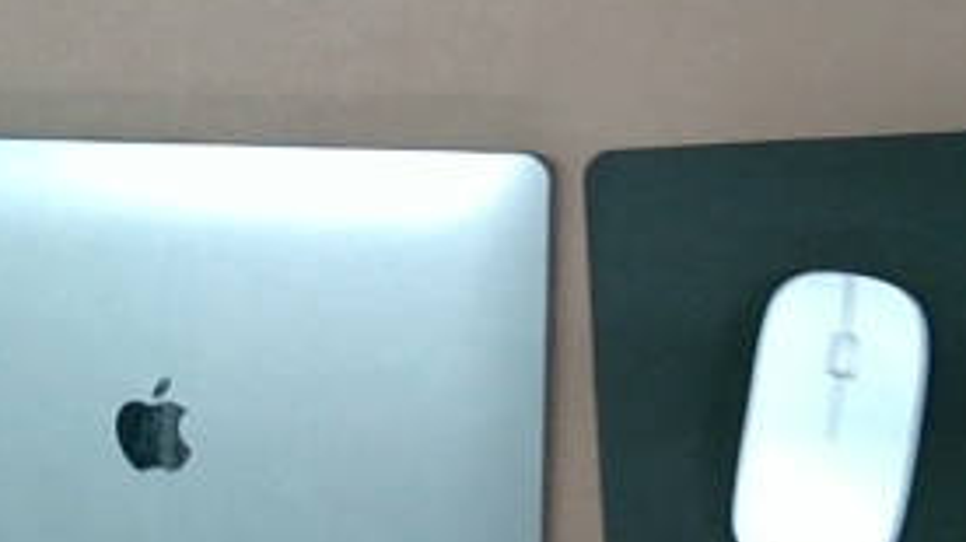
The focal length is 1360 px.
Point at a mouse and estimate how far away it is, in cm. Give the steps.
Pixel: (831, 473)
Edge pixels: (747, 412), (920, 441)
Apparent size = √((920 - 747)² + (441 - 412)²) = 175 px
Physical size ≈ 6.1 cm
Depth = focal length · physical size / apparent size = 1360 · 6.1 / 175 = 47.4 cm
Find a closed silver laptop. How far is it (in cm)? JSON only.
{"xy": [169, 421], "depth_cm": 52.2}
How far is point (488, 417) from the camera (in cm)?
50.8
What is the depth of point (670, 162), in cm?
49.4
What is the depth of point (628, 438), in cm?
50.9
